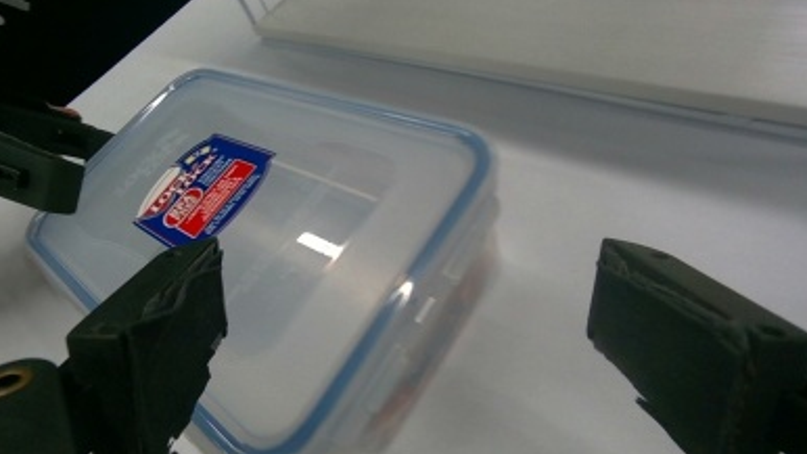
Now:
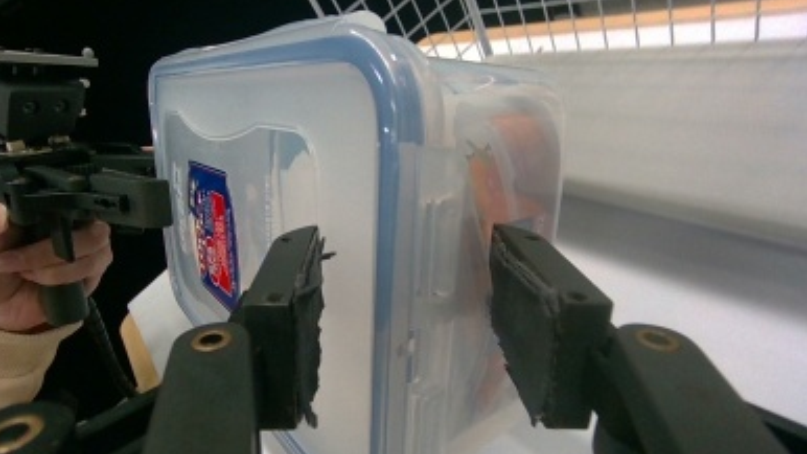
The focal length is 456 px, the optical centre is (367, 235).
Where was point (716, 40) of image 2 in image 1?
out of view
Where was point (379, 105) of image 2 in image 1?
moved
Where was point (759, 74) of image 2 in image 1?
out of view
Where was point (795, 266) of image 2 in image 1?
[645, 127]
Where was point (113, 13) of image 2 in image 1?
out of view
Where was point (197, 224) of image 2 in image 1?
moved
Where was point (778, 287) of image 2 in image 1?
[630, 148]
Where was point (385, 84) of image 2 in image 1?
moved
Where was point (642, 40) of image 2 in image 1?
out of view
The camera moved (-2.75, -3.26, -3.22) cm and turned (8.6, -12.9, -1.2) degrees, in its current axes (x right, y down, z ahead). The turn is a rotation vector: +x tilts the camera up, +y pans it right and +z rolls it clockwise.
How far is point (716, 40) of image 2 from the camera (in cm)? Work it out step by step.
In image 1: out of view, so can't triangulate
Depth ≈ 32.6 cm
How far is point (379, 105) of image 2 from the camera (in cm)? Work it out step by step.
In image 1: it moved, so can't triangulate
Depth ≈ 8.5 cm
